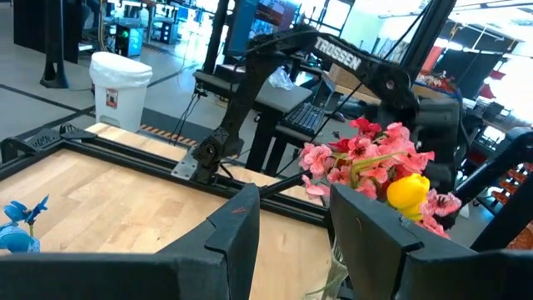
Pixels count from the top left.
Operator: What does the arm have to do, in the gripper's frame, to bring its fingertips to the vase @ <337, 273>, in cm? Roughly is fine. Just the number. Use signs: + is left and up and forward.
Robot: [-10, -28, +25]
Operator: How far do I need to slide sideways to line up with the yellow tulip @ <408, 190>, in cm? Roughly is fine. Just the number. Use signs: + is left.
Robot: -13
Operator: How far must you still advance to be level with the yellow tulip @ <408, 190>, in cm? Roughly is fine. Just the number.
Robot: 14
